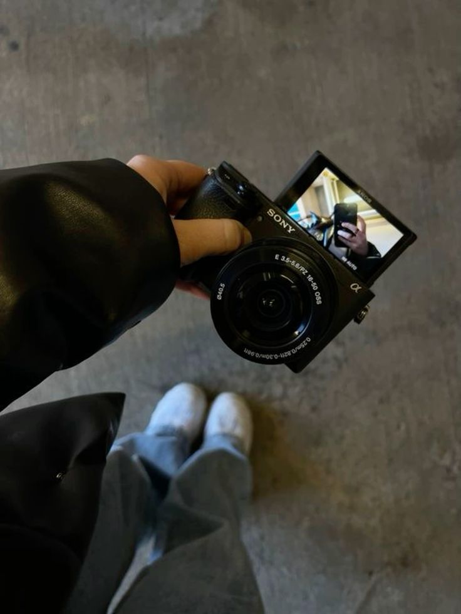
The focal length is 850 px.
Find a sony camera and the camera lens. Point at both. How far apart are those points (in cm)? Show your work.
Sony camera: pixel (293, 260), depth ≈ 44.7 cm
Camera lens: pixel (271, 300), depth ≈ 46.3 cm
Gap across the image ≈ 2.3 cm
Depth gap = 46.3 − 44.7 = 1.6 cm
Distance = √(gap across the image² + depth gap²) = √(2.3² + 1.6²) = 2.8 cm
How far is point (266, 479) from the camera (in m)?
0.658
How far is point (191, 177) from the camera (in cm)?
49.2
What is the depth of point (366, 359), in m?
0.651
